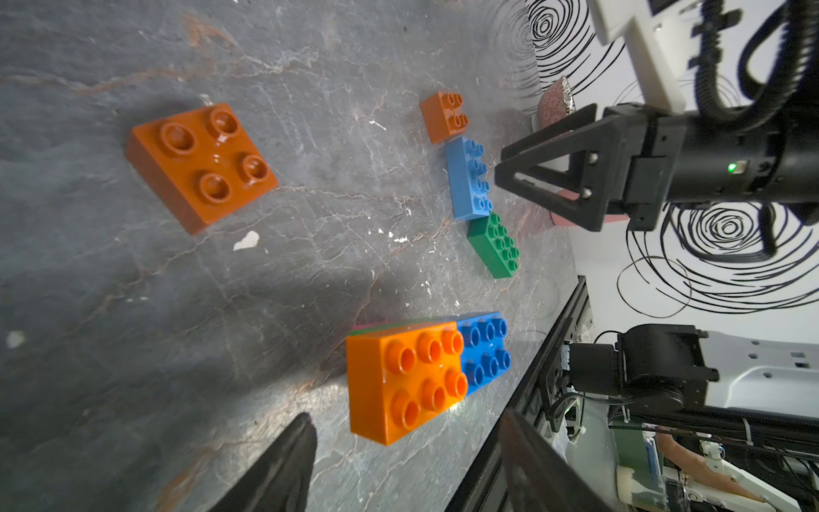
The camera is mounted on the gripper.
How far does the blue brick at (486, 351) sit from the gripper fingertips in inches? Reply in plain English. Around 2.7 inches to the blue brick at (486, 351).
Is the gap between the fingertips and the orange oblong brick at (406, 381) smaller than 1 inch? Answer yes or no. Yes
